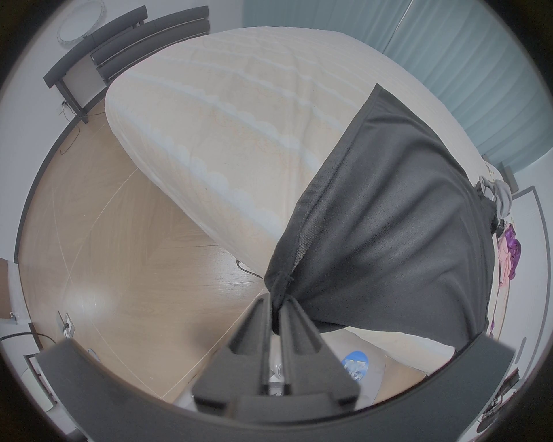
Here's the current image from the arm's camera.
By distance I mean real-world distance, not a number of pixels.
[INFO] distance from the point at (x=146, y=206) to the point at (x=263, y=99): 63.2 centimeters
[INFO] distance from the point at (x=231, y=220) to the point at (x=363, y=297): 14.2 centimeters
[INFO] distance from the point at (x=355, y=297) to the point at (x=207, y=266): 49.1 centimeters
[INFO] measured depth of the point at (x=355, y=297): 11.7 centimeters
